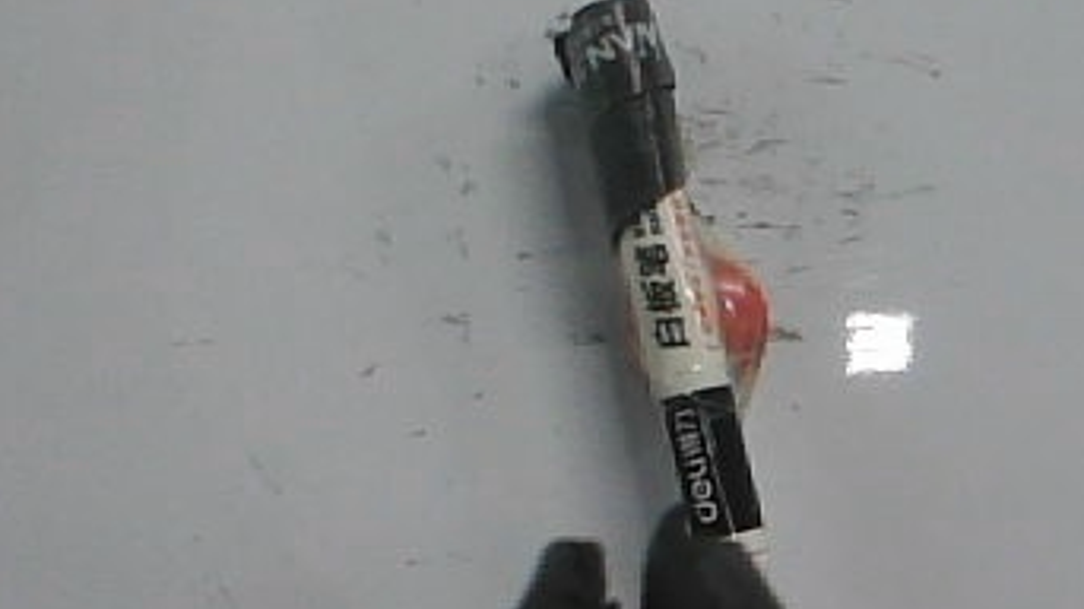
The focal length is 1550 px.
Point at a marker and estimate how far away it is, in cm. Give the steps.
Position in the image: (610, 42)
Opposite edges: (625, 293), (714, 269)
Span in pixels = sqrt((714 - 625)**2 + (293 - 269)**2) = 92 px
Actual span ~ 1.8 cm
Depth = focal length * actual span / span in pixels = 1550 * 1.8 / 92 = 30.3 cm
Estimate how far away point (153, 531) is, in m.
0.319
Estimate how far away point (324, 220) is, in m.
0.322
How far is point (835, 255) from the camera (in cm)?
31.7
